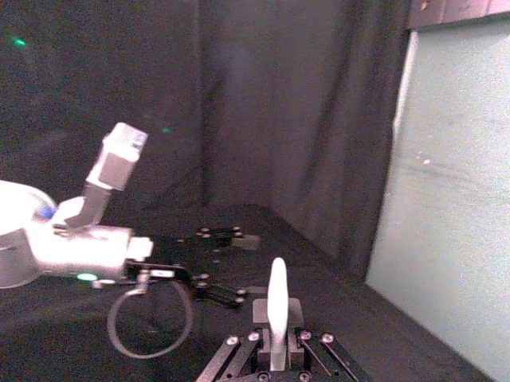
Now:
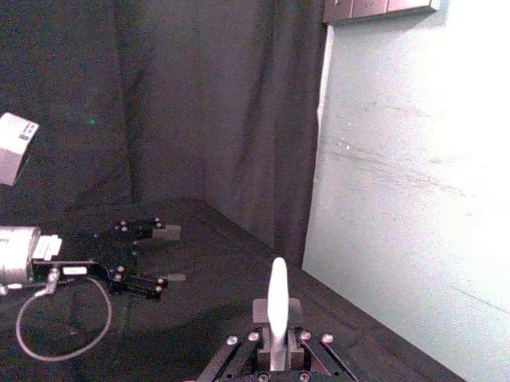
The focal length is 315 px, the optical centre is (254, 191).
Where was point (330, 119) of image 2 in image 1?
[408, 131]
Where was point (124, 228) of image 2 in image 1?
[206, 235]
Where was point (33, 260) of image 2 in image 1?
[127, 260]
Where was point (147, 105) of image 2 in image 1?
[221, 113]
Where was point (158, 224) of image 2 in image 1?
[238, 233]
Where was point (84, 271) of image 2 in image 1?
[171, 275]
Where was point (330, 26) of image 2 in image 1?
[414, 33]
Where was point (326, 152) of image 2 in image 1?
[401, 166]
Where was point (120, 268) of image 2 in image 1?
[204, 275]
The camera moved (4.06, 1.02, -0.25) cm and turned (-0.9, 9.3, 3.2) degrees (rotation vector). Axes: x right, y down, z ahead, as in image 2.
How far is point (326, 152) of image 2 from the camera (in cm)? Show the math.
Match in image 1: (401, 166)
Lens distortion: small
With the camera's turn undone = (401, 166) rotated by (0.9, -9.3, -3.2) degrees = (341, 156)
Shift in x = 341 − 326 = 15 px
Pixels from centre = 341 − 254 = 87 px
Depth = (focal length × move right − pixels from centre × move ahead) ÷ shift = (315 × 4.06 − 87 × (-0.25)) ÷ 15 = (1278.9 − (-21.75)) ÷ 15 = 1300.65 ÷ 15 = 86.7 cm
